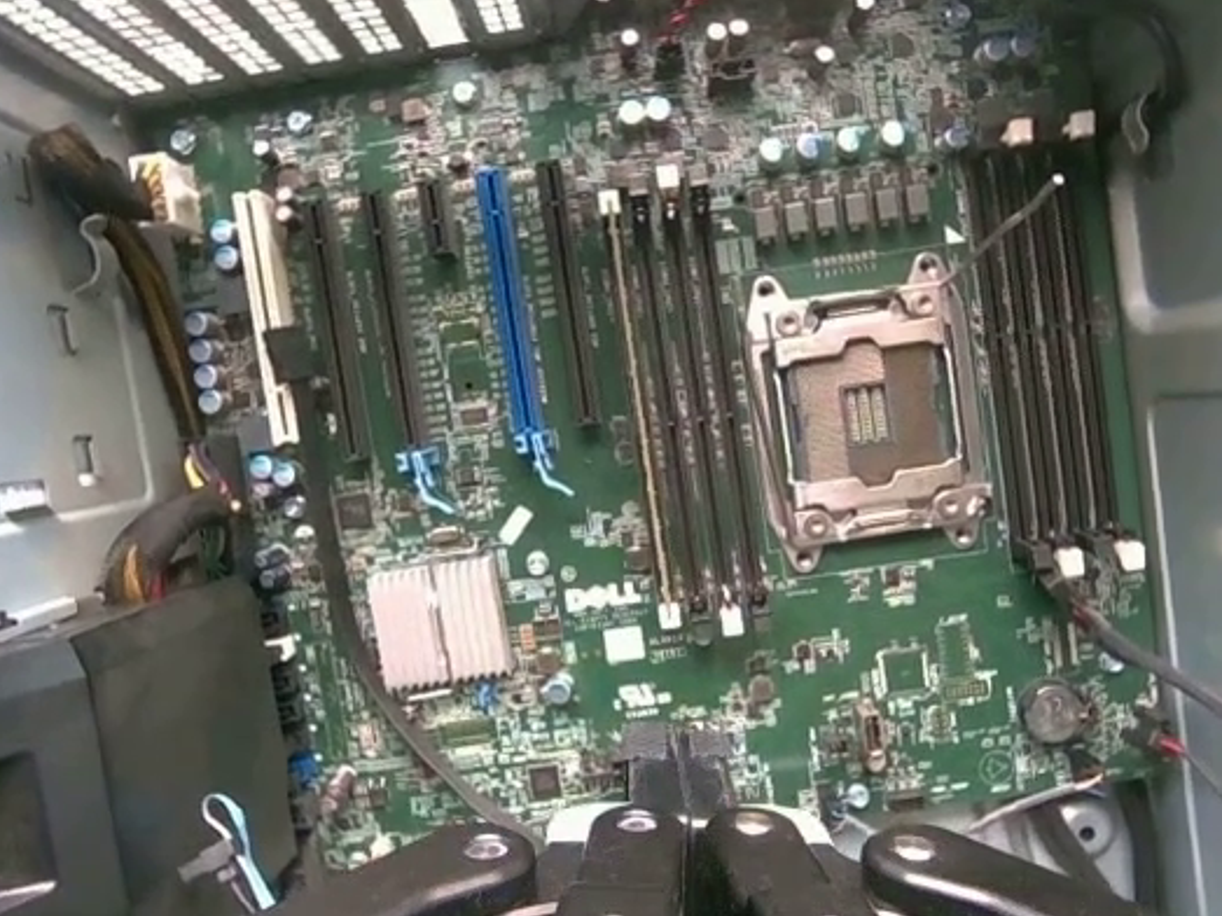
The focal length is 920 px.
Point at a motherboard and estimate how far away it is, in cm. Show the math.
Position in the image: (720, 424)
Endpoints: (247, 455), (1118, 338)
Apparent size = √((1118 − 247)² + (455 − 338)²) = 879 px
True size ≈ 30.6 cm
Distance from the camera = focal length × true size ÷ apparent size = 920 × 30.6 ÷ 879 = 32.0 cm
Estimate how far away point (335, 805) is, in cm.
32.7
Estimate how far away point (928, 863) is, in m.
0.098
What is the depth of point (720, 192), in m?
0.317
